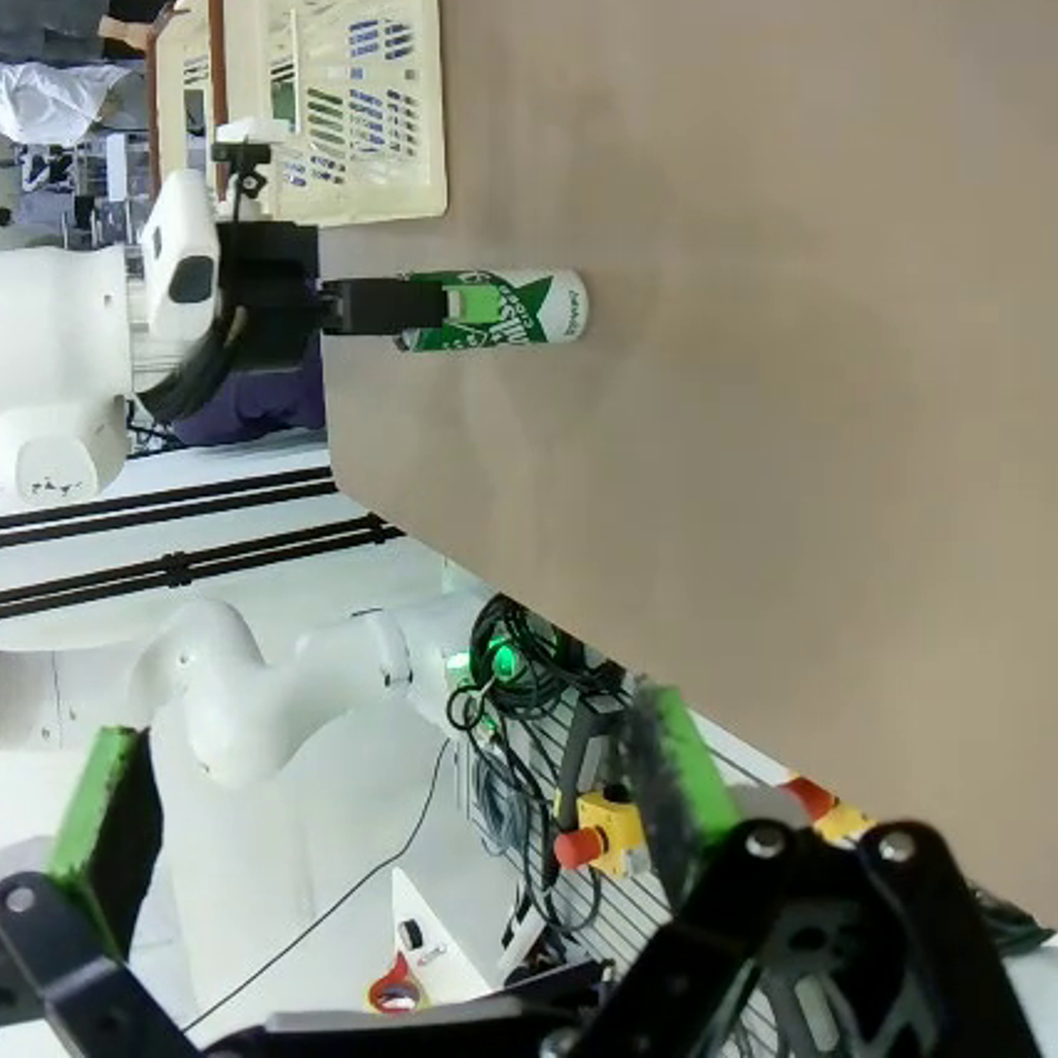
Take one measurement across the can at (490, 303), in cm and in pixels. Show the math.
Real size ≈ 4.8 cm
Edges: (489, 271), (493, 346)
Size in the image = sqrt((493 - 489)^2 + (346 - 271)^2) = 75 px
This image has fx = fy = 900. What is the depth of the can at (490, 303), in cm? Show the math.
Distance from the camera = focal length * real size / size in the image = 900 * 4.8 / 75 = 57.6 cm
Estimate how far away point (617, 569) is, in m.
0.621
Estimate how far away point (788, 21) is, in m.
0.396
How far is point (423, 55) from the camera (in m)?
0.729
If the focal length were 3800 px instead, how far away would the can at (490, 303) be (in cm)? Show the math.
Distance from the camera = focal length * real size / size in the image = 3800 * 4.8 / 75 = 243.2 cm
